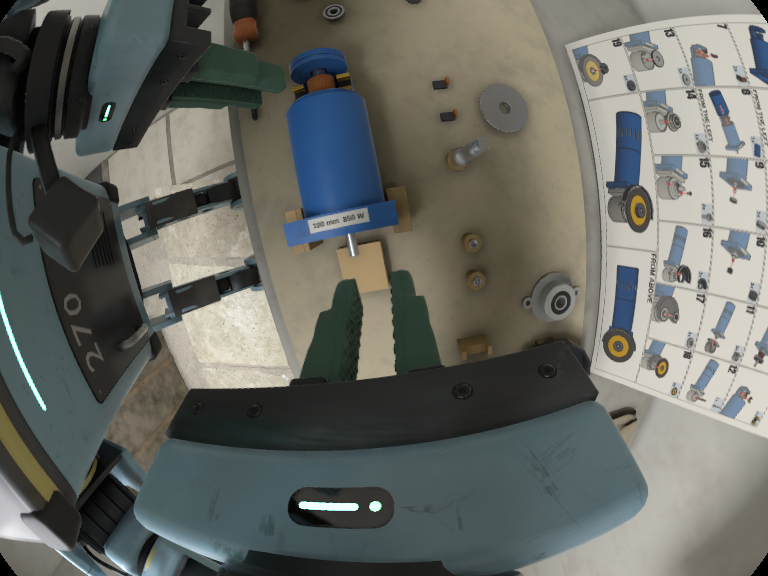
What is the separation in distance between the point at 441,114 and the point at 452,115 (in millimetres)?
10

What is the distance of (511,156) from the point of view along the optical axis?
0.755 feet

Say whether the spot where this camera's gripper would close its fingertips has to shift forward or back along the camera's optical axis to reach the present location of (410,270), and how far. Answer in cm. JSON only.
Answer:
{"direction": "forward", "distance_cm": 11.4}

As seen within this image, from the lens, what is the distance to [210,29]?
533 millimetres

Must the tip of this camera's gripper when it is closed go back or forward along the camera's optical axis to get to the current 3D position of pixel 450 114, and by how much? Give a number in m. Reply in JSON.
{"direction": "forward", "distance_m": 0.064}

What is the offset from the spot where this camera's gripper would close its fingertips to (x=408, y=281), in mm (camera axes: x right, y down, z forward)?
(16, -5, -20)

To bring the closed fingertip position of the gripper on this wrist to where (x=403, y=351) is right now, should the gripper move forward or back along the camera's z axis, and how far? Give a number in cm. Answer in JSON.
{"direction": "back", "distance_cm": 6.1}

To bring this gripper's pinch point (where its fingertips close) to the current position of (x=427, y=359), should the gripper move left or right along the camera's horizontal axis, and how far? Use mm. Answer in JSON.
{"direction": "right", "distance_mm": 18}

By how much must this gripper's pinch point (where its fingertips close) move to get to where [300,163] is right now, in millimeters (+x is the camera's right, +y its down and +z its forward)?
(-53, -87, 23)

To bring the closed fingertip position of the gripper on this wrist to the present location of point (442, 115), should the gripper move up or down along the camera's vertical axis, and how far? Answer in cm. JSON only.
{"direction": "up", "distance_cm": 15.7}

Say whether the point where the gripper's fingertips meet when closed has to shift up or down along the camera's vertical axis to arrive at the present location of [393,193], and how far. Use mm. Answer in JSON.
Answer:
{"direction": "up", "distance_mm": 72}

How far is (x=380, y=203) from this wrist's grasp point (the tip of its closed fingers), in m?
0.058

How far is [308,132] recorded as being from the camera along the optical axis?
0.163 metres

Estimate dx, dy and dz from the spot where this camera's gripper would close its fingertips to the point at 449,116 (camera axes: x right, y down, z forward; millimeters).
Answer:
(64, -157, 65)

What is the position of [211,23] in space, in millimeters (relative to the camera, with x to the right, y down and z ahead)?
(-573, -879, 505)

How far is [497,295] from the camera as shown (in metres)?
0.271

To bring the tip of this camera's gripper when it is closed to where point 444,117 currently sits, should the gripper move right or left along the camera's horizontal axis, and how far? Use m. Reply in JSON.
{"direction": "right", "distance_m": 0.059}

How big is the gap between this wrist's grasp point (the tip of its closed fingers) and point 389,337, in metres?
0.144
